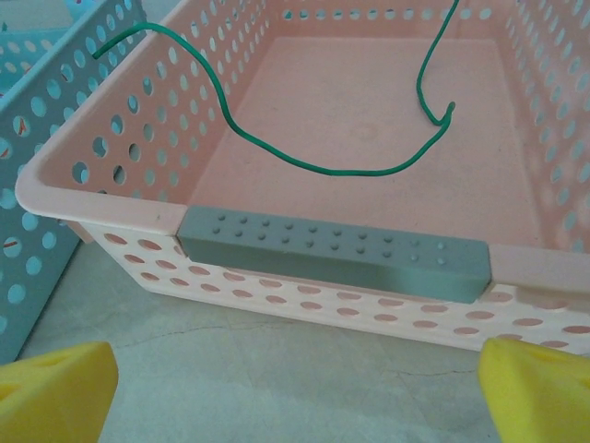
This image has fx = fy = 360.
In which direction and by how much should the end effector translate sideways to align with the pink basket @ (318, 74)? Reply in plain English. -> Just about 2.0 centimeters to the right.
Work out whether, in its camera frame, the gripper shifts up or down to point straight at the pink basket @ (318, 74). Reply in plain English. -> Head up to aim at the pink basket @ (318, 74).
For the next grasp on the blue basket @ (40, 101), shift left or shift right? Reply in plain English. -> Easy: left.
Would the gripper still be short of the pink basket @ (318, 74) after advancing 10 centimeters in the direction it points? -> yes
After going 20 centimeters forward, am I still short of the blue basket @ (40, 101)? -> no
Going by the picture from the wrist, should the gripper shift up or shift down to point at the blue basket @ (40, 101)? Reply in plain English. -> Should be up.
